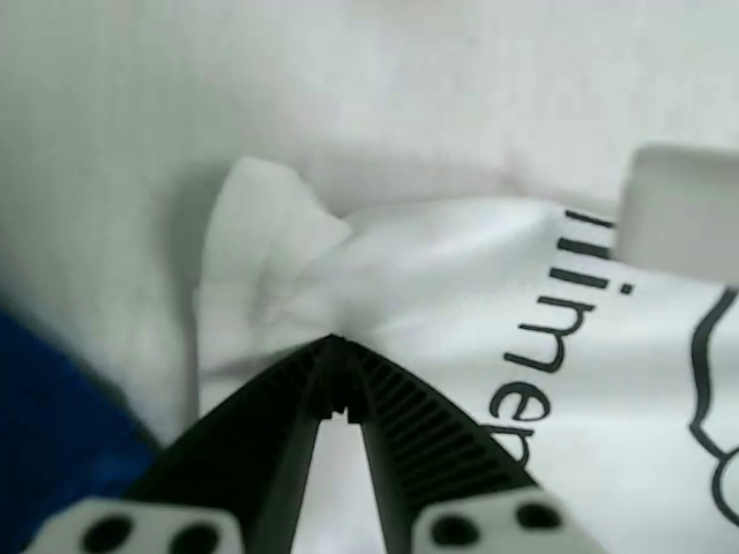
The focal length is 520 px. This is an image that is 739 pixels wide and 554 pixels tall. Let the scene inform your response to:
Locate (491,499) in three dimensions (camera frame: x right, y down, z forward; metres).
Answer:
(0.018, 0.033, 0.079)

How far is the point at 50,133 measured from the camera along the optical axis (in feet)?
0.388

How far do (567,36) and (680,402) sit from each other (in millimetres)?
109

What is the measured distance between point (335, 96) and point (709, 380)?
0.134m

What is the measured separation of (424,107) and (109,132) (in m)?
0.075

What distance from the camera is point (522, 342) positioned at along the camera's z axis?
148 mm

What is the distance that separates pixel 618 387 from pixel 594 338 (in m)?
0.017

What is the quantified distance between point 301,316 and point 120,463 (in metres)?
0.055

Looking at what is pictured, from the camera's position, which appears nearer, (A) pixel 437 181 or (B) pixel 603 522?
(A) pixel 437 181

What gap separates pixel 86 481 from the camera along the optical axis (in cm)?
12.4

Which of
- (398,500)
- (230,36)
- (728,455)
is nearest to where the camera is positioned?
(398,500)

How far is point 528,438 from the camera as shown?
15.9cm

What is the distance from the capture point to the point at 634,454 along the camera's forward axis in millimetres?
163

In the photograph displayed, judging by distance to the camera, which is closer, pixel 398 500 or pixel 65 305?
pixel 398 500

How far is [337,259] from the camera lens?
0.131m

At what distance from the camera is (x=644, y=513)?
0.169m

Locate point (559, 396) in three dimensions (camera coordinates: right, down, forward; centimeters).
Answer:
(5.6, 3.5, 15.4)

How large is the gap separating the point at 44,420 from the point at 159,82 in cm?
8.3

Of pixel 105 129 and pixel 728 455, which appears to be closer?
pixel 105 129

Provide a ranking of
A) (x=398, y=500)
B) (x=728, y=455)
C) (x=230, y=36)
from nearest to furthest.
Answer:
(x=398, y=500), (x=230, y=36), (x=728, y=455)

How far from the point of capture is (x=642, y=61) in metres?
0.133

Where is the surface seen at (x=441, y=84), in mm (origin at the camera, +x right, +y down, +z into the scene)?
(18, -48, 129)

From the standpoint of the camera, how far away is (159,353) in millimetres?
137
